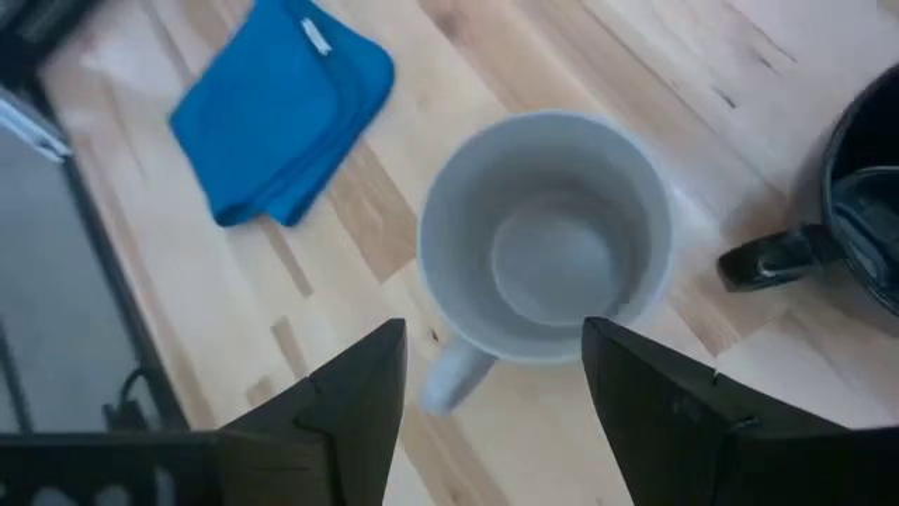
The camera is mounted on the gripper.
**Question:** Compare the blue cloth located at (x=273, y=114) and the white mug located at (x=548, y=229): which one is closer to the gripper's fingertips?
**Answer:** The white mug

**Question:** Which of the handle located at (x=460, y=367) and the black mug located at (x=865, y=239) is the more distant one from the gripper's fingertips?
**Answer:** The black mug

